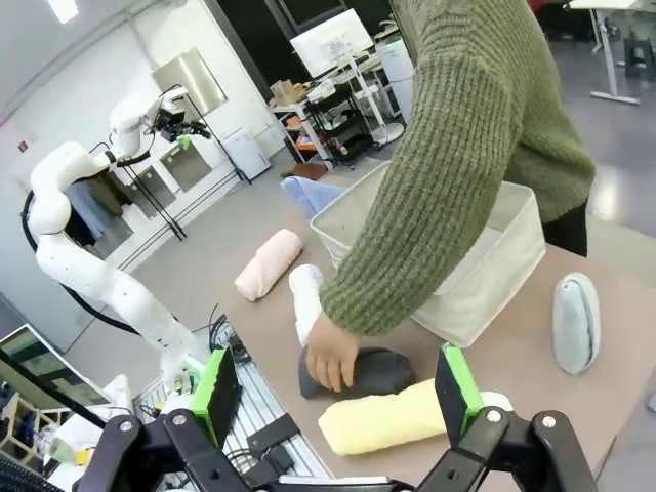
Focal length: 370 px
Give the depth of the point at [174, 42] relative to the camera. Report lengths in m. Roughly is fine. 3.58 meters
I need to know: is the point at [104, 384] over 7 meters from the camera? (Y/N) N
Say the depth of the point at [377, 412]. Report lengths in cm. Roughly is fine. 51 centimeters
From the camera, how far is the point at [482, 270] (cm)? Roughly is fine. 55 centimeters
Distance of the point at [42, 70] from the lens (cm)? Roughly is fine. 282 centimeters
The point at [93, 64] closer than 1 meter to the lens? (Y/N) N
